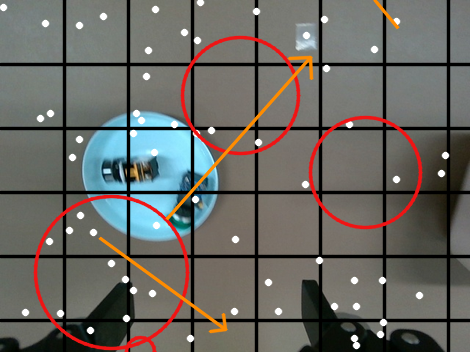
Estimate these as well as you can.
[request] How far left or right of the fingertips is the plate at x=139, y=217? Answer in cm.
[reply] 13.6 cm to the left.
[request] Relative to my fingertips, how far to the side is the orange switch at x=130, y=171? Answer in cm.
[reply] 12.9 cm to the left.
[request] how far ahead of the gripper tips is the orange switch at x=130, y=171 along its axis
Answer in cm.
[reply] Roughly 21.0 cm.
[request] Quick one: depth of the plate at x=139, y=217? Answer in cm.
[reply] Roughly 42.5 cm.
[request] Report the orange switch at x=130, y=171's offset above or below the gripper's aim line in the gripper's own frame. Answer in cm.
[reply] 5.5 cm up.
